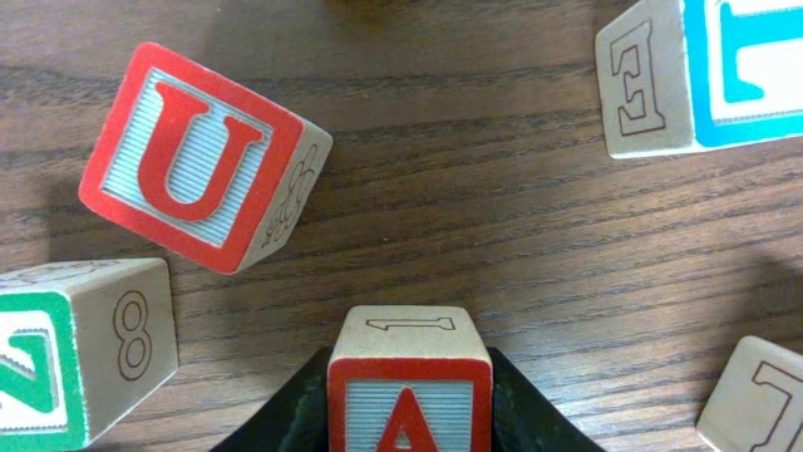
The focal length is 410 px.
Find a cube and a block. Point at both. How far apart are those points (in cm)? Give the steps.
Cube: at (700, 68), depth ≈ 6.8 cm
Block: at (207, 158), depth ≈ 6.8 cm
Offset across the image ≈ 8.5 cm
Depth offset = 6.8 - 6.8 = 0.0 cm
Total distance = √(offset across the image² + depth offset²) = √(8.5² + 0.0²) = 8.5 cm
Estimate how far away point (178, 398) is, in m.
0.106
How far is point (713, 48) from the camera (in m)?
0.068
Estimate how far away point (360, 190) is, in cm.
10.0
